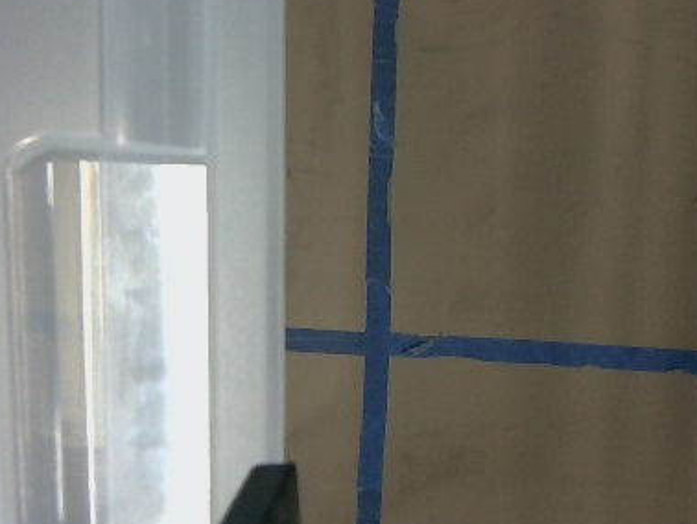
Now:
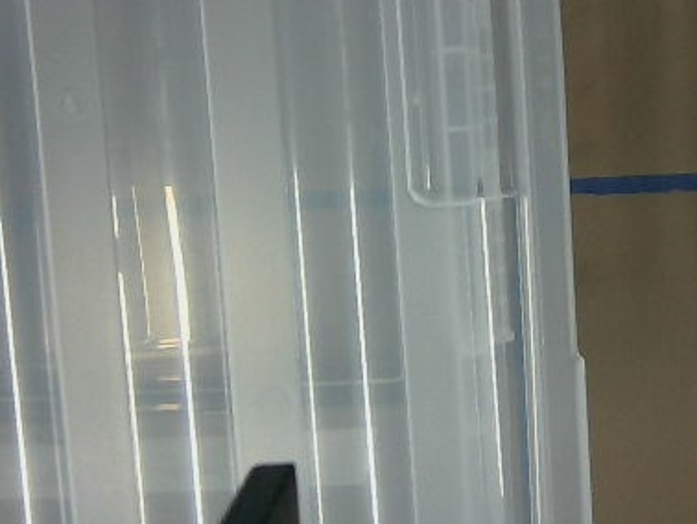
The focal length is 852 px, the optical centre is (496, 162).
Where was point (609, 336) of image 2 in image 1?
out of view
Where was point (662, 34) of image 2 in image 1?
[593, 154]
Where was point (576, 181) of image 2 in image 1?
[451, 340]
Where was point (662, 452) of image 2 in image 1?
out of view
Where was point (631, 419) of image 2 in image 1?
out of view
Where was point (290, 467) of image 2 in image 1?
on the gripper
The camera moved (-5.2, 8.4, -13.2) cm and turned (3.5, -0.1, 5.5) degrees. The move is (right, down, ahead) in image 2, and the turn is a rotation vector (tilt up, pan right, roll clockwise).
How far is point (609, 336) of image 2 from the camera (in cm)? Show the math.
Match in image 1: out of view, so can't triangulate
Depth by eye ≈ 47.5 cm
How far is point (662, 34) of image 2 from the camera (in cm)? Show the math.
Match in image 1: (593, 154)
Lens distortion: small
Corrected for the turn = (593, 154) rotated by (-3.5, 0.1, -5.5) degrees = (596, 197)
Shift in y = 197 - 34 = 163 px
Pixels from centre = 197 - 162 = 35 px
Depth = (focal length · move down - pixels from centre · move ahead) / shift = (852 · 8.4 - 35 · (-13.2)) / 163 = (7156.8 - (-462)) / 163 = 7618.8 / 163 = 46.7 cm
